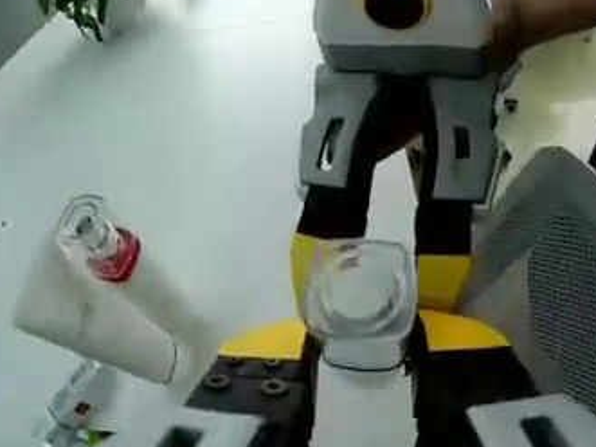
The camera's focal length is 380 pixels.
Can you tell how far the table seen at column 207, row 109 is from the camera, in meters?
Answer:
0.54 m.
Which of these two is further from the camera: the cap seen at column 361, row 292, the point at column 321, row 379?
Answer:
The point at column 321, row 379.
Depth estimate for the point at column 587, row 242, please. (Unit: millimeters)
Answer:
196 mm.
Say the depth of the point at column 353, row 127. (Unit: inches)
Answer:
6 in.
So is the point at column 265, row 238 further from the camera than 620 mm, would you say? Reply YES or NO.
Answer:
NO.
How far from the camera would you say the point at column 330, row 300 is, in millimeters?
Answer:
96 mm.
